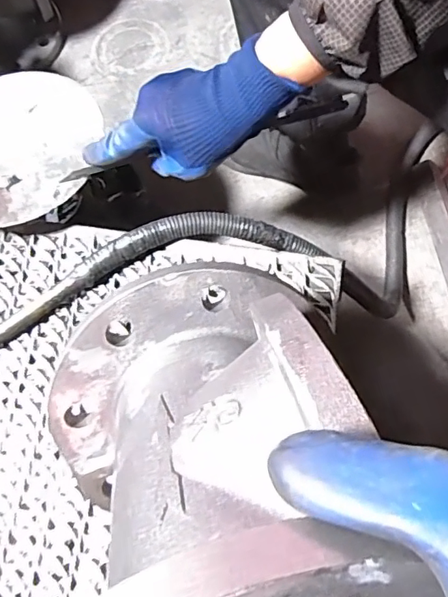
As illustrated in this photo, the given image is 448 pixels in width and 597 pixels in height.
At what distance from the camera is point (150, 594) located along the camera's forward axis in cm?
12.9

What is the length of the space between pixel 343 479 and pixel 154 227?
34.3 cm

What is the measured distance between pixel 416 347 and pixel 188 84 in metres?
0.474

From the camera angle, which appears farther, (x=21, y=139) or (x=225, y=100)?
(x=21, y=139)

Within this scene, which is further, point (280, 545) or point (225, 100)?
point (225, 100)

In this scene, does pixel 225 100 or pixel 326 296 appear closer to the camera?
pixel 225 100

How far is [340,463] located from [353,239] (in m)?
0.554

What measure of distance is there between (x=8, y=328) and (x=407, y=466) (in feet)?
1.274

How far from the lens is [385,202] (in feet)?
2.179

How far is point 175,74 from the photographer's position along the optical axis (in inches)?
14.99

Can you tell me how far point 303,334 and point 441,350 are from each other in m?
0.460

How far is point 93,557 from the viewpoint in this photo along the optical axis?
407mm

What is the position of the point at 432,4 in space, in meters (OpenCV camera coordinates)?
(0.124, -0.174, 0.269)

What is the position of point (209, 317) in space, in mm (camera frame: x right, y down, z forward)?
(-8, 10, 318)

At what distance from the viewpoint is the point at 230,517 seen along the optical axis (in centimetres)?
19.6

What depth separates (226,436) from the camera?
0.712ft

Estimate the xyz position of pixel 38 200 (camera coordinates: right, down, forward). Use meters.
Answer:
(-0.162, -0.088, 0.443)

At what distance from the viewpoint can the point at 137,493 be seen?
0.230m

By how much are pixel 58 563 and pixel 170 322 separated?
22.1cm

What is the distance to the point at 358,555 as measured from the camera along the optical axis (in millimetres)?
128

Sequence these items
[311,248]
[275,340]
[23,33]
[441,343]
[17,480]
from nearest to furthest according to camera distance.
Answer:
[275,340], [17,480], [311,248], [441,343], [23,33]

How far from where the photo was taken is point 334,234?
662mm

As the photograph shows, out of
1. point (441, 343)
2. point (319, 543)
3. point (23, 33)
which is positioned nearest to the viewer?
point (319, 543)
